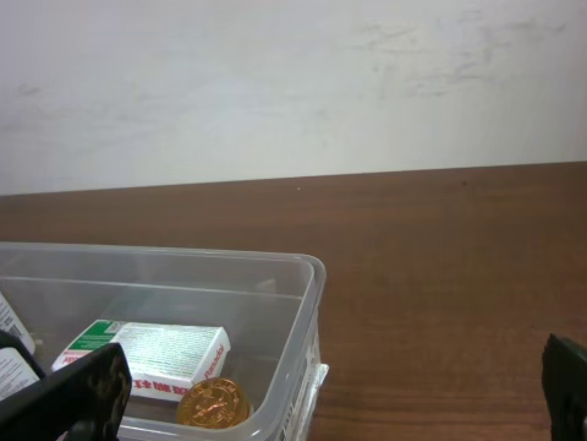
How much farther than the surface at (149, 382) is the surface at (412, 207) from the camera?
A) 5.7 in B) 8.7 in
B)
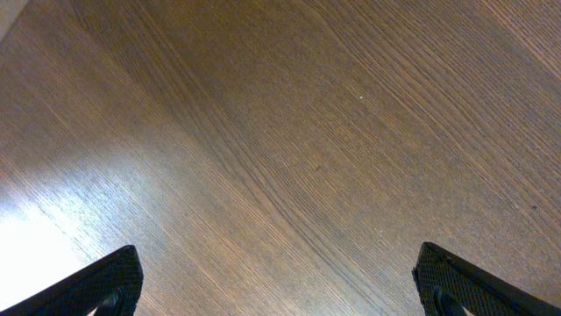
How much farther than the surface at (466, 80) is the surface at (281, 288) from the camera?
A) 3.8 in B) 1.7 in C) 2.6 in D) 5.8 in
B)
